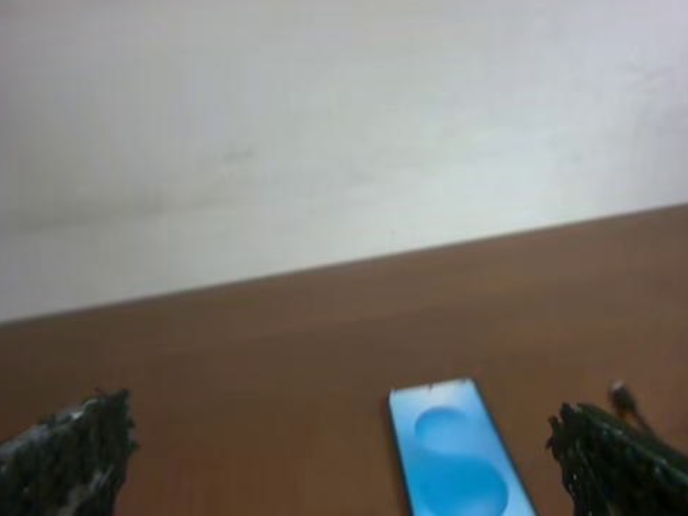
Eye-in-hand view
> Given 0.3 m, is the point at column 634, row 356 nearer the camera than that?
No
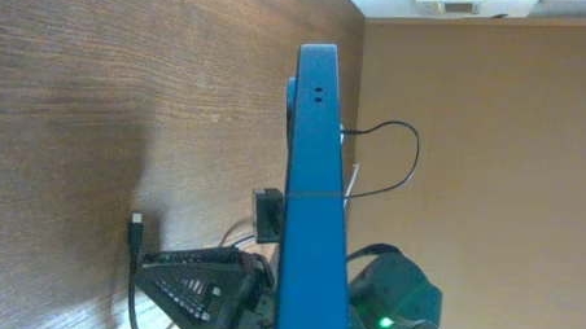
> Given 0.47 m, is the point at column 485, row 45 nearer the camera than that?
No
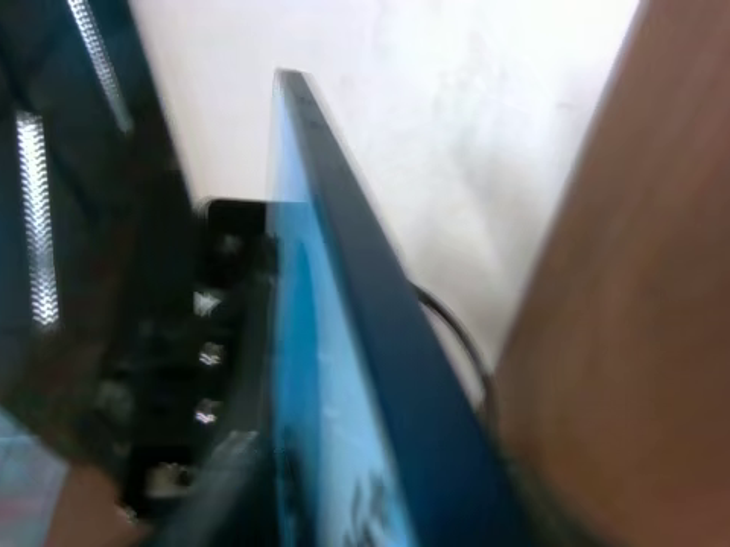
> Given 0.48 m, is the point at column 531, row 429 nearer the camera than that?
No
